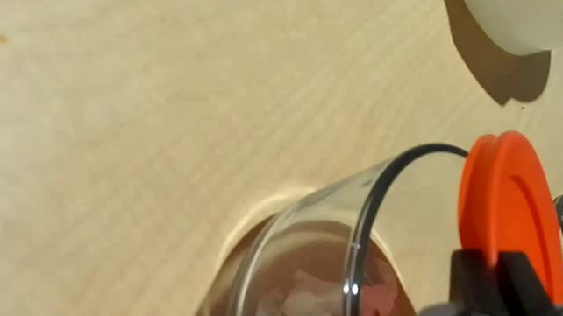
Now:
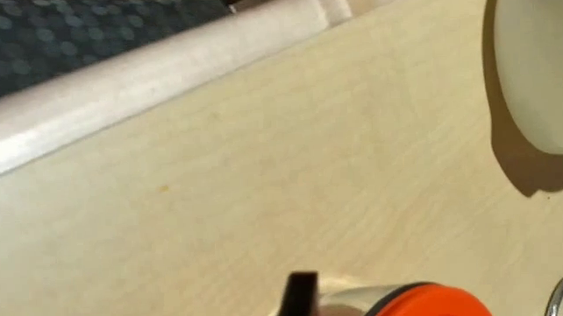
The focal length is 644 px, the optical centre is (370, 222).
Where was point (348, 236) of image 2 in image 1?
[304, 136]
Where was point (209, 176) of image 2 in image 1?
[78, 29]
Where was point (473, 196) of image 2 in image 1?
[444, 98]
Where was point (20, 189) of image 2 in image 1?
out of view
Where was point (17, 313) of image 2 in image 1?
out of view
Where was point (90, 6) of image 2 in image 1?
out of view
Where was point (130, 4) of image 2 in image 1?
out of view
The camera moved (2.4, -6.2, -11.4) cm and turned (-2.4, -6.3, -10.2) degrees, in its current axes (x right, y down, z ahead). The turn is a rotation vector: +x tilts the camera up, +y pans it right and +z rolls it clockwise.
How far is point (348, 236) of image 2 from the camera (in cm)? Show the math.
Match in image 1: (304, 136)
Lens distortion: small
With the camera's turn undone = (304, 136) rotated by (2.4, 6.3, 10.2) degrees = (393, 105)
Shift in y = 105 - 236 = -131 px
Pixels from centre = 105 - 222 = -117 px
Depth = (focal length · move down - pixels from centre · move ahead) / shift = (644 · (-6.2) - (-117) · (-11.4)) / (-131) = (-3992.8 - 1333.8) / (-131) = -5326.6 / (-131) = 40.7 cm
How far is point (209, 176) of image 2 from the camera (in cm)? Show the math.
Match in image 1: (78, 29)
Lens distortion: small
With the camera's turn undone = (78, 29) rotated by (2.4, 6.3, 10.2) degrees = (195, -34)
Shift in y = -34 - 176 = -210 px
Pixels from centre = -34 - 222 = -256 px
Depth = (focal length · move down - pixels from centre · move ahead) / shift = (644 · (-6.2) - (-256) · (-11.4)) / (-210) = (-3992.8 - 2918.4) / (-210) = -6911.2 / (-210) = 32.9 cm
